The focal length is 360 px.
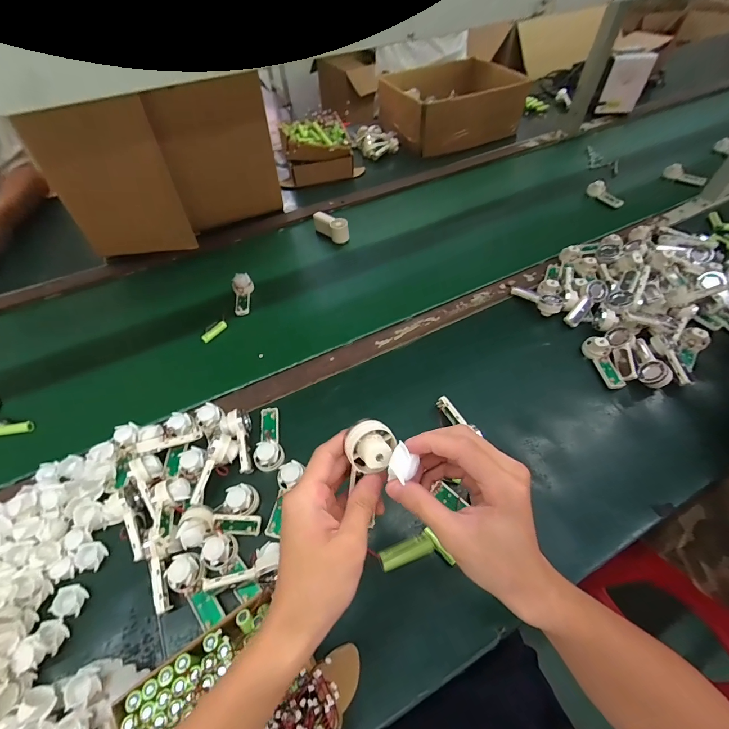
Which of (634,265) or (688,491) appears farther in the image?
(634,265)

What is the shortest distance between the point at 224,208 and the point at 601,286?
78.7 centimetres

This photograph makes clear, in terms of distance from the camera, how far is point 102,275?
719 mm

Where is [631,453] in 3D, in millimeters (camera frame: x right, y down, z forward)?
(369, 122, 491)

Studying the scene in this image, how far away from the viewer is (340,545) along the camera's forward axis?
23.3 cm

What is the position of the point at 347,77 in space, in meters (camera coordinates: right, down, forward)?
(-0.106, -1.780, 2.201)

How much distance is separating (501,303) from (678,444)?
329mm

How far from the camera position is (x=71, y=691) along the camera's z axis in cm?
35.9

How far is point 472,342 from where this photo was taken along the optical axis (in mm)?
637

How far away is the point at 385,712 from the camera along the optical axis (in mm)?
357

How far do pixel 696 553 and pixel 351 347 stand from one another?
2.084 ft

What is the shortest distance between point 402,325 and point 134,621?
0.549 m

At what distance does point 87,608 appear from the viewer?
1.329 feet

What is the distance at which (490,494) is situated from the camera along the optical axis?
234mm

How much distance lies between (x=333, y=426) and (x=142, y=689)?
0.476 m

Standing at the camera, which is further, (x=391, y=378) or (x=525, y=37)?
(x=525, y=37)

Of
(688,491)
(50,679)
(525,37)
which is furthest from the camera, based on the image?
(525,37)

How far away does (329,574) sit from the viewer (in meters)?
0.225

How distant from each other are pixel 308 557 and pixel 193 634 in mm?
296

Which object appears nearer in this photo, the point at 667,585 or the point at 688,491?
the point at 688,491

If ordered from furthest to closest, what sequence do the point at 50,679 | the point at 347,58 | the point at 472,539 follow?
the point at 347,58, the point at 50,679, the point at 472,539

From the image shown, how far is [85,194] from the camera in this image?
2.102 feet

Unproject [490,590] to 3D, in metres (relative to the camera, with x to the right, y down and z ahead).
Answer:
(0.088, 0.157, 0.248)
